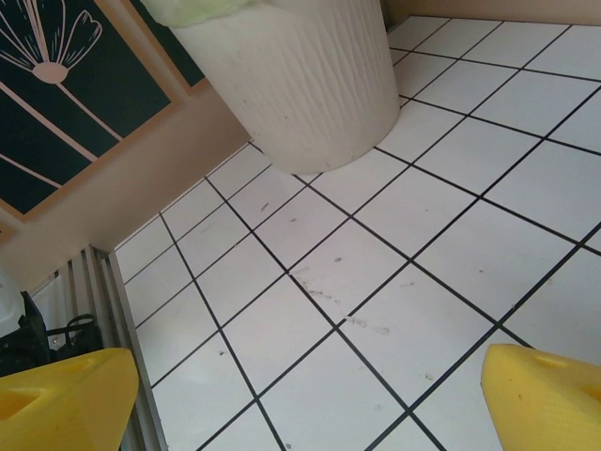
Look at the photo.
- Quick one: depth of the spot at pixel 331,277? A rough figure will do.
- About 40 centimeters from the camera.
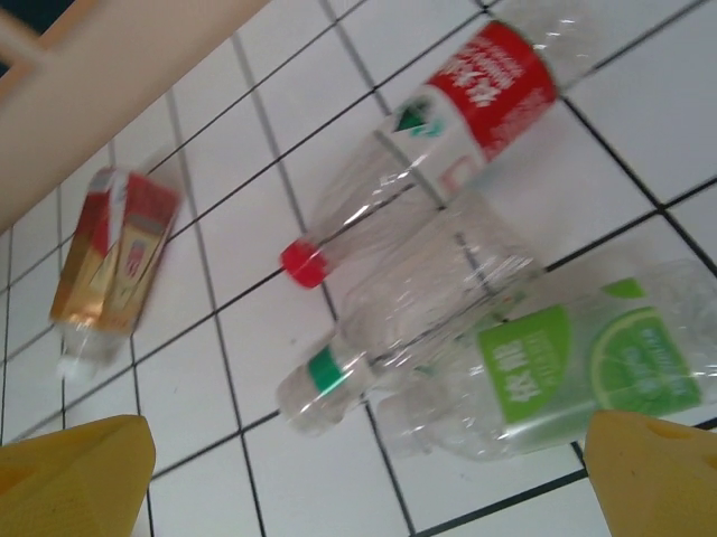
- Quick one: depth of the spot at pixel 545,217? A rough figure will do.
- About 26 centimeters from the camera.
